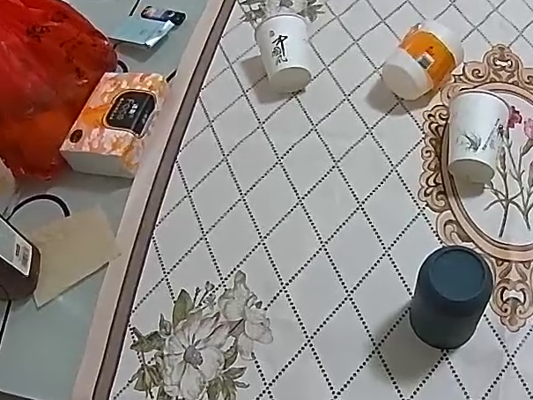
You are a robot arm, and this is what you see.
> If this photo were printed mirror-reversed across a two-page spread, which page would the white flowered cup at (474, 137) be on, left or right?
left
> Swinging the camera to the left, is the dark teal cup at (450, 298) lost from view later or earlier than the middle of the current shot?
earlier
> With the camera turning leftward, would whatever is at the centre of the current view leave the shot earlier or later than the tissue box at (115, 124)?
earlier
